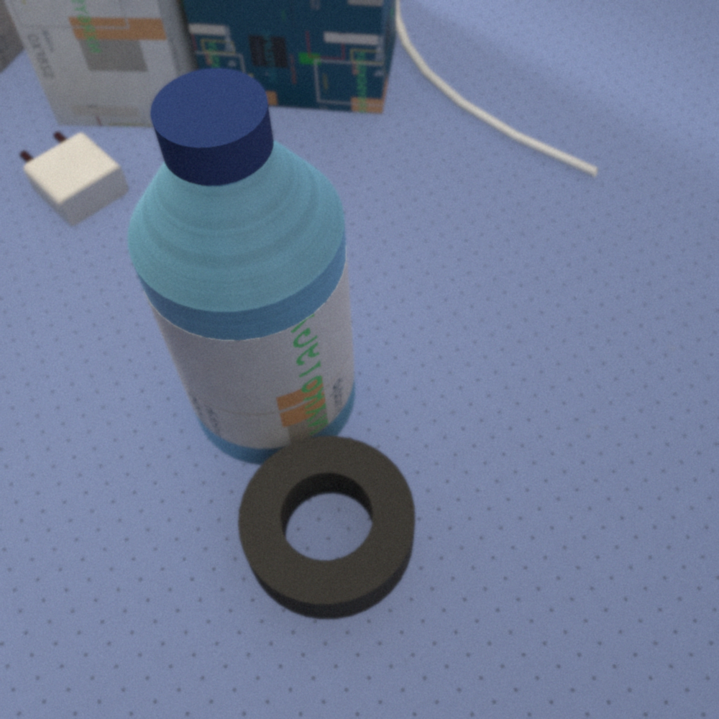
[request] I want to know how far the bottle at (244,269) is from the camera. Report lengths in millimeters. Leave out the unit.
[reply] 222
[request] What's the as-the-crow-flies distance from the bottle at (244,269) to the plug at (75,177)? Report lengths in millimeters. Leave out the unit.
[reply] 189
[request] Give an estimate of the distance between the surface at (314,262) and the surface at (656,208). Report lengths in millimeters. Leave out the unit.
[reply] 214
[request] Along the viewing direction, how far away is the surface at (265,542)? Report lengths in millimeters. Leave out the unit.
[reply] 275
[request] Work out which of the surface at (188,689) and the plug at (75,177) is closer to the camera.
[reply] surface at (188,689)
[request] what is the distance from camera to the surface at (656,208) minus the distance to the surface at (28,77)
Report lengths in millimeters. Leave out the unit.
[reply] -63
